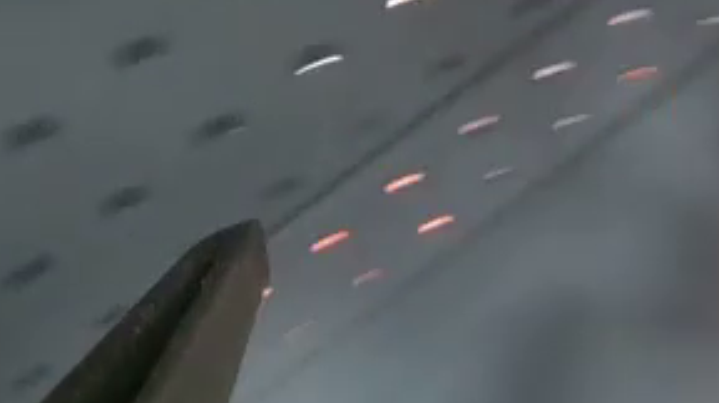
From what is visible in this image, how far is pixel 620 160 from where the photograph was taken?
0.240 metres

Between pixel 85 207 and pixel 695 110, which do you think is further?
pixel 695 110

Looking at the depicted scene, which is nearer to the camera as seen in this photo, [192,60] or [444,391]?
[192,60]

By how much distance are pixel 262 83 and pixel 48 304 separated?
0.068 m

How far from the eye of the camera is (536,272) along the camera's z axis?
0.233m

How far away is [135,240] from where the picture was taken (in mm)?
189

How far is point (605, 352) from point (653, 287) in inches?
0.92

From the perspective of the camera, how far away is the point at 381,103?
0.194 meters

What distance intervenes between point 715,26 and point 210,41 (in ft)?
0.485

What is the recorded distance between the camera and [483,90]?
0.678 ft

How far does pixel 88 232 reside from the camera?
181 millimetres

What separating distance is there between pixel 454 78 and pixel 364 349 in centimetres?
8.8

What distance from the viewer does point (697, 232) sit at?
22.0 centimetres

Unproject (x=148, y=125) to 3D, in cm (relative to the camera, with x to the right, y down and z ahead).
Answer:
(-4.0, -1.4, 17.1)

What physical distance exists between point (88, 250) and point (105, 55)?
4.7 centimetres

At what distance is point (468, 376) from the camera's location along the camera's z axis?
22.4 cm

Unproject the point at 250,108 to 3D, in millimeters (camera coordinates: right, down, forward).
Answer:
(-21, -19, 179)

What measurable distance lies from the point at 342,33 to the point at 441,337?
97 millimetres

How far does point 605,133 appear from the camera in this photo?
0.239 meters

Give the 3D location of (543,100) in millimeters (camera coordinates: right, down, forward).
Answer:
(50, -27, 218)
